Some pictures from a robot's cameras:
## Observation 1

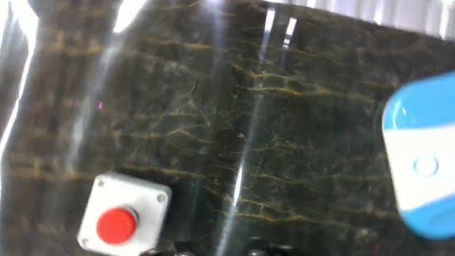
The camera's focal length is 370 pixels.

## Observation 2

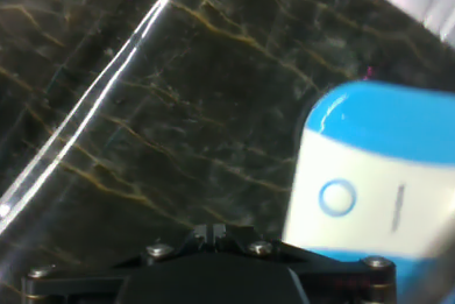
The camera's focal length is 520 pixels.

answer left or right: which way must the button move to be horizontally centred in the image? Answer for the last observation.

Left

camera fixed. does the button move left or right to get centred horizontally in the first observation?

Right

